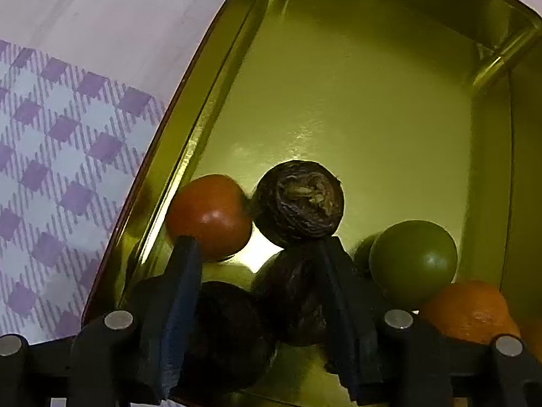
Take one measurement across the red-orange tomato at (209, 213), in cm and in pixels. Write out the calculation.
True span ≈ 3.2 cm
Opposite edges: (178, 193), (248, 240)
Apparent span = √((248 - 178)² + (240 - 193)²) = 84 px
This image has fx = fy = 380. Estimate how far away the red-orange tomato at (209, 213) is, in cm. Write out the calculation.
Distance from the camera = focal length × true span / apparent span = 380 × 3.2 / 84 = 14.5 cm
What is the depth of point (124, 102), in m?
0.176
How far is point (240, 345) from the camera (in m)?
0.113
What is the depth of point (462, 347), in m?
0.069
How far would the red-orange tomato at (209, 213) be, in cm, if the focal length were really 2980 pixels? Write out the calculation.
Distance from the camera = focal length × true span / apparent span = 2980 × 3.2 / 84 = 113.5 cm
